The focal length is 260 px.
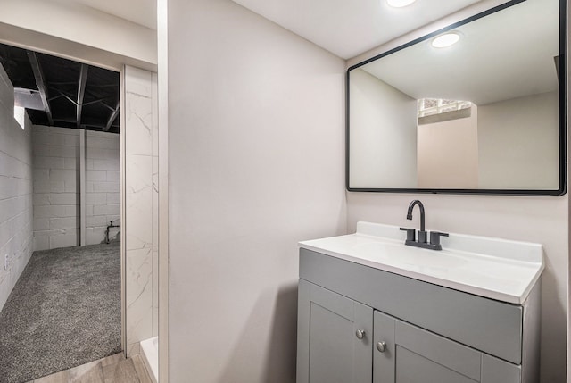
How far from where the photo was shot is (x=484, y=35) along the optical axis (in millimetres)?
1271

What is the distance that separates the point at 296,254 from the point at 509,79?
1.41m

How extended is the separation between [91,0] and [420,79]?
2002 mm

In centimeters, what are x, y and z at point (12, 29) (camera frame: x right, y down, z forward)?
(-150, -89, 143)

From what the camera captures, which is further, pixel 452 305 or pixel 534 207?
pixel 534 207

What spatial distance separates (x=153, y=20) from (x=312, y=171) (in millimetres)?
1485

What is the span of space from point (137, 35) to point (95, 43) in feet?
0.95

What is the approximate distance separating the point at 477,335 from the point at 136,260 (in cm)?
210

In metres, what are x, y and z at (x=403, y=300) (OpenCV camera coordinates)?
(0.46, 0.42, 1.01)

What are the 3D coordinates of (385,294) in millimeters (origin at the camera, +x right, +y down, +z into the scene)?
(408, 418, 1062)

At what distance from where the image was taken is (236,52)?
1.37m

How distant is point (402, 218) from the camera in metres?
1.62

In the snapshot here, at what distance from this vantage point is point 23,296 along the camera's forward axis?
2.83 meters

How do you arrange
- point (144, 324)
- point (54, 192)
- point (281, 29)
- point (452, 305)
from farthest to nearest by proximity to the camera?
1. point (54, 192)
2. point (144, 324)
3. point (281, 29)
4. point (452, 305)

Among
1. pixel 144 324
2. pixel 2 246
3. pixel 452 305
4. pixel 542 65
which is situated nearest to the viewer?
pixel 452 305

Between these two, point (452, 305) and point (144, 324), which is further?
point (144, 324)

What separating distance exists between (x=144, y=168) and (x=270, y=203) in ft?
3.77

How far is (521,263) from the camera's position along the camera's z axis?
1.14 m

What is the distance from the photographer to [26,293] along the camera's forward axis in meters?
2.93

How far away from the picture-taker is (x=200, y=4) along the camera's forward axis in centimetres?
125

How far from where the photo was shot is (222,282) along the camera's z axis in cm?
132

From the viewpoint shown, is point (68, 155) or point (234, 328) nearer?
point (234, 328)

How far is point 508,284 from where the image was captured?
0.86 metres
